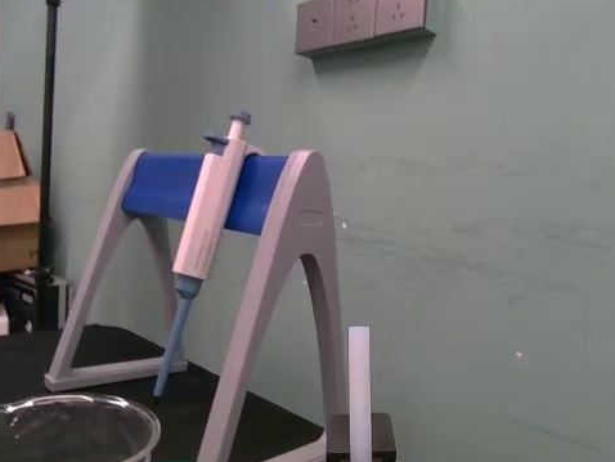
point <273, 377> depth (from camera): 98.9 centimetres
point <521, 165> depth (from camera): 64.7 centimetres
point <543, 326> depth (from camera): 62.4 centimetres
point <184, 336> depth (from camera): 121.3 centimetres
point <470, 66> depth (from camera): 69.9 centimetres
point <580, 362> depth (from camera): 59.2 centimetres
